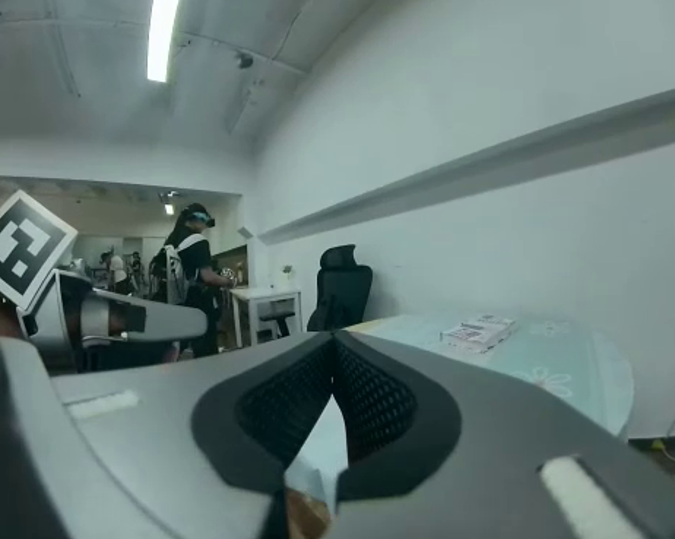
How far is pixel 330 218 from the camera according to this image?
1.949m

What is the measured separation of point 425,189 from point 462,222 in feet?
0.989

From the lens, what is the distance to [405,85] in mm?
984

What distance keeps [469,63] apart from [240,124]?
3.151 meters

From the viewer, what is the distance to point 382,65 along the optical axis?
1070 mm

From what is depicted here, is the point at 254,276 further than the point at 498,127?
Yes

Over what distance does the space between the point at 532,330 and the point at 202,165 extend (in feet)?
12.365

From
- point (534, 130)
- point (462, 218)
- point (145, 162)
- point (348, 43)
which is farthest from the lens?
point (145, 162)

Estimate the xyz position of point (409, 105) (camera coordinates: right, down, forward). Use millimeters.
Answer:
(418, -910, 997)

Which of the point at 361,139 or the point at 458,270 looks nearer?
the point at 458,270

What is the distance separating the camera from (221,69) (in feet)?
5.500

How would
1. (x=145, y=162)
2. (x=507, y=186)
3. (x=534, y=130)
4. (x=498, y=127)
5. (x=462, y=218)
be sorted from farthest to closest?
(x=145, y=162) > (x=462, y=218) > (x=507, y=186) > (x=498, y=127) > (x=534, y=130)

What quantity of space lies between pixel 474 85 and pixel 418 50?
478 millimetres

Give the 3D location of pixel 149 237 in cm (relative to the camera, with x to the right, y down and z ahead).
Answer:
(-467.6, -61.4, 448.8)

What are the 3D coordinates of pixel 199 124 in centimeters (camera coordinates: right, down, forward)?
(-216.2, -213.8, 259.0)

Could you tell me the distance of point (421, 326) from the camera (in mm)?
952

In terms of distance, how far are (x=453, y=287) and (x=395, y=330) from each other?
454 millimetres

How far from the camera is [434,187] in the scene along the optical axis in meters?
1.139

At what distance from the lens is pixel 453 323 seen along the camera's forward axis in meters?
0.912

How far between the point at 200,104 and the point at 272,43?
153.3cm

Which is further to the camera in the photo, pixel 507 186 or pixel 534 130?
pixel 507 186

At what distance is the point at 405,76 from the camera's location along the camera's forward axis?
0.969 meters

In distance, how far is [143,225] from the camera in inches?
171.50
